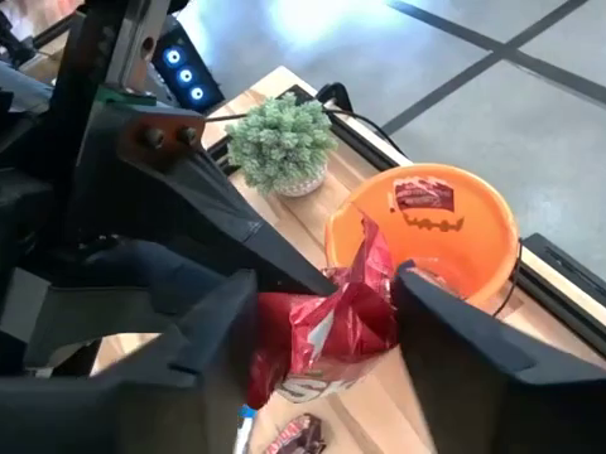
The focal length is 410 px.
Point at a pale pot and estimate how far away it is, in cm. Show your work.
Location: (304, 187)
Endpoints: (281, 195), (325, 176)
Apparent size = √((325 - 281)² + (195 - 176)²) = 48 px
Actual size ≈ 7.0 cm
Distance from the camera = focal length × actual size / apparent size = 410 × 7.0 / 48 = 59.8 cm
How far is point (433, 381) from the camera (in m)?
0.08
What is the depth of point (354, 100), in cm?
200.3
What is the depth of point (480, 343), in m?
0.07
